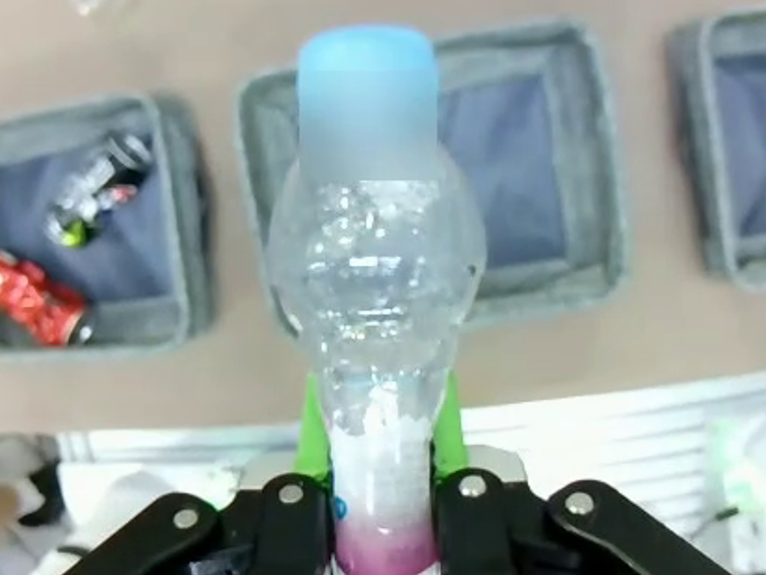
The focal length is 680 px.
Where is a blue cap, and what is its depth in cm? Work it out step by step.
Location: (365, 77)
Edge pixels: (300, 102), (437, 102)
Apparent size = 437 - 300 = 137 px
Physical size ≈ 2.6 cm
Depth = focal length · physical size / apparent size = 680 · 2.6 / 137 = 12.9 cm
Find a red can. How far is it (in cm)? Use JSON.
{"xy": [10, 281], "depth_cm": 60.9}
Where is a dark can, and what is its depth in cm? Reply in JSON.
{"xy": [118, 168], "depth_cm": 57.7}
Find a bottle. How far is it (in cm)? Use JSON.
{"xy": [374, 229], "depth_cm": 11.3}
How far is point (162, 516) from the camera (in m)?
0.101
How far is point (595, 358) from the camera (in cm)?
57.7
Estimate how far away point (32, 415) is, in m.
0.678
